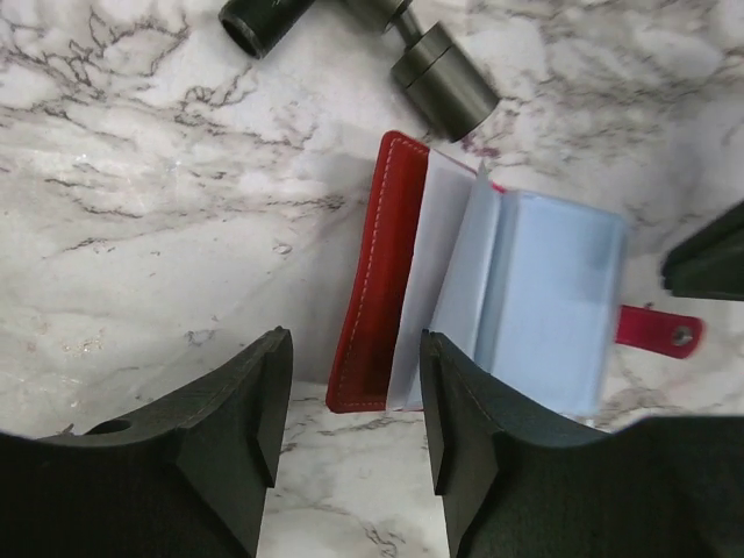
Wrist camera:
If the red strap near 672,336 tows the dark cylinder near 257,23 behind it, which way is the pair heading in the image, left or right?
right

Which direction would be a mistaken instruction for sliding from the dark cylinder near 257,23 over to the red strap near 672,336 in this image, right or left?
left

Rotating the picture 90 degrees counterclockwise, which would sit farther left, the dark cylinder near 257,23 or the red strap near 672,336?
the dark cylinder

